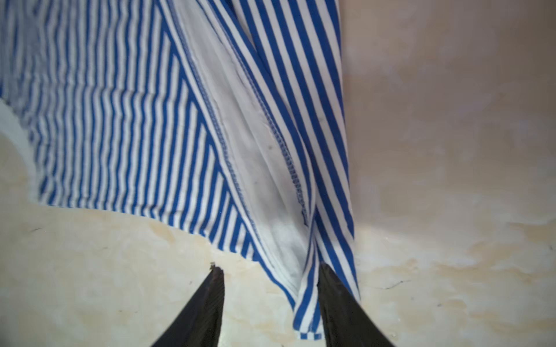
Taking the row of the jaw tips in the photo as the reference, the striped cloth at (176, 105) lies above it.
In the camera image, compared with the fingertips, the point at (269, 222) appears higher.
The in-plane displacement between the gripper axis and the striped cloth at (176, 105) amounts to 0.073 m to the left and 0.062 m up.
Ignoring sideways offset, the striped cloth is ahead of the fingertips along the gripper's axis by 0.087 m.
